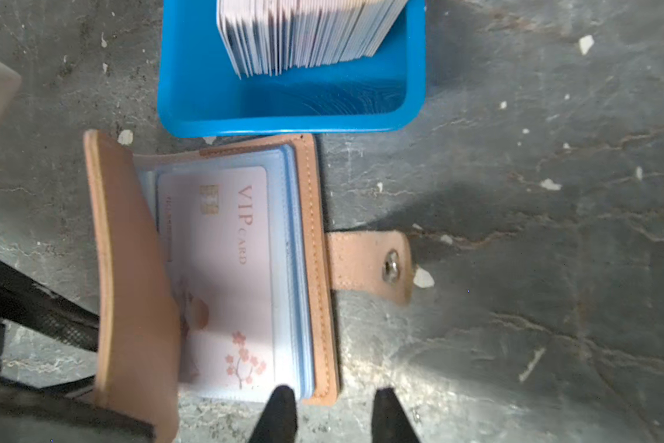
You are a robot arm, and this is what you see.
[request] how should the end effector move to reach the blue tray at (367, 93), relative to itself
In cm, please.
[reply] right: 1.1; up: 4.5; forward: 9.8
[request] from the fingertips, is the card holder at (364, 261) under 12 centimeters away
True or false?
[reply] true
